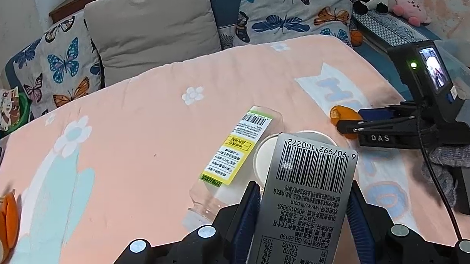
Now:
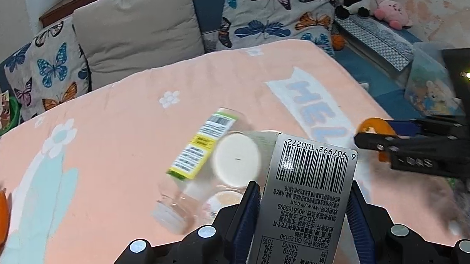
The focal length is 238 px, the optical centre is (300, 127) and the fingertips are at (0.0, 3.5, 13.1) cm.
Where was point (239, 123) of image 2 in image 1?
[275, 123]
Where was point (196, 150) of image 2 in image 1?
[230, 152]
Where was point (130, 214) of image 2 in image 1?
[153, 220]
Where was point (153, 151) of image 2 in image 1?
[178, 152]
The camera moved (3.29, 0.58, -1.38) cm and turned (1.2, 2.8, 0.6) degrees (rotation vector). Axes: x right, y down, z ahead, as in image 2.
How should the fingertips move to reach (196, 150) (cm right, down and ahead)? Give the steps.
In image 1: (230, 152)
Lens distortion: too large to triangulate
Estimated depth ≈ 24.1 cm
Right of the camera ≈ -11.4 cm
Down from the camera ≈ 2.5 cm
From the fingertips = (right, down, depth) − fingertips = (-11.4, 2.5, 24.1) − (0.0, 3.5, 13.1) = (-11.4, -1.0, 11.0) cm
Between the fingers? no
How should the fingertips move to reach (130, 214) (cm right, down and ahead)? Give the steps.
In image 1: (153, 220)
Lens distortion: too large to triangulate
Estimated depth ≈ 22.3 cm
Right of the camera ≈ -21.0 cm
Down from the camera ≈ 10.7 cm
From the fingertips = (right, down, depth) − fingertips = (-21.0, 10.7, 22.3) − (0.0, 3.5, 13.1) = (-21.0, 7.2, 9.2) cm
Between the fingers? no
